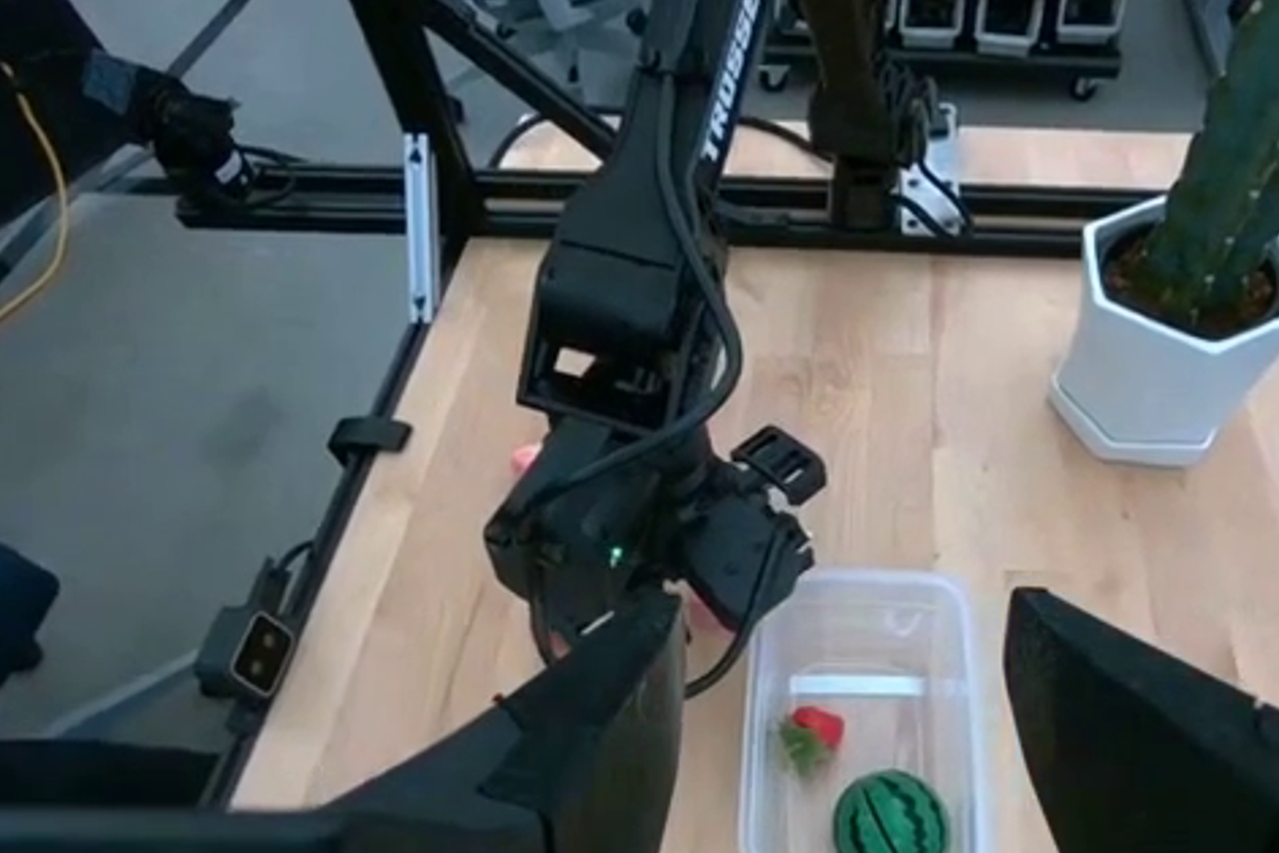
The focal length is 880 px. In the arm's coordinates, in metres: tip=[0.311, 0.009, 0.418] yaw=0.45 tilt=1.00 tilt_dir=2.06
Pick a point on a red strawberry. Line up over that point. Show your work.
Red strawberry: at (816, 740)
Where the gripper would land: below the picture
Gap right in the picture ≈ 0.001 m
Gap up in the picture ≈ 0.132 m
Picture right, in the arm's axes = (cos(yaw), sin(yaw)) = (cos(0.45), sin(0.45)) = (0.900, 0.435)
Picture up, in the arm's axes = (-sin(yaw), cos(yaw)) = (-0.435, 0.900)
Move = gap right * picture right + gap up * picture up = 0.001 * (0.900, 0.435) + 0.132 * (-0.435, 0.900) = (-0.057, 0.119) m
Target = tip + move = (0.311, 0.009) + (-0.057, 0.119) = (0.254, 0.128) m
Distance to move = sqrt((-0.057)^2 + 0.119^2) = 0.132 m
Lined up already (within 0.02 m)? 0.132 >= 0.02, so no
